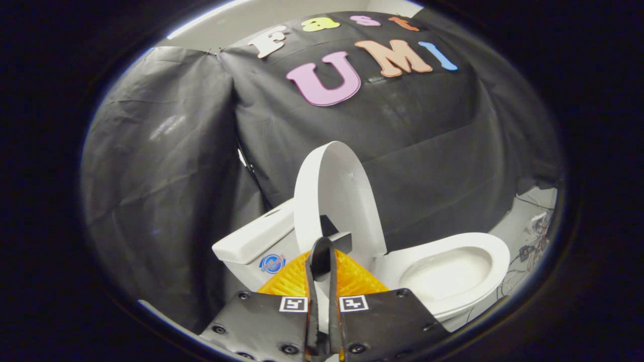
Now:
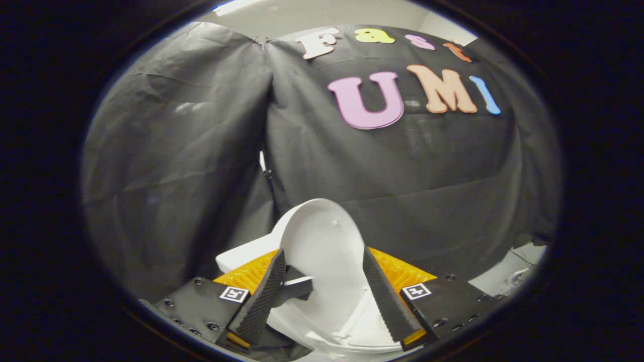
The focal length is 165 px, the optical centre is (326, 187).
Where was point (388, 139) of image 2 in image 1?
[353, 109]
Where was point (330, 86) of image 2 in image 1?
[288, 76]
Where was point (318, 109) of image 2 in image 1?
[282, 99]
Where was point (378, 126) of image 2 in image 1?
[341, 100]
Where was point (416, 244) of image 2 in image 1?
[413, 203]
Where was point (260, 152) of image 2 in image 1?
[238, 150]
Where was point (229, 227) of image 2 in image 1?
[225, 224]
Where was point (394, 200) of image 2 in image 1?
[376, 164]
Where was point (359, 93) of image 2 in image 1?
[316, 75]
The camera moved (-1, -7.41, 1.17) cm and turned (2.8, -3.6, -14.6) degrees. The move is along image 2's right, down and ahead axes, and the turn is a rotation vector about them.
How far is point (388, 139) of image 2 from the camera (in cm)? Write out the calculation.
Same point in image 1: (353, 109)
Lens distortion: too large to triangulate
Estimated depth ~ 59.3 cm
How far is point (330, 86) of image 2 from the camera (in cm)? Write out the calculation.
Same point in image 1: (288, 76)
Lens distortion: too large to triangulate
Estimated depth ~ 61.1 cm
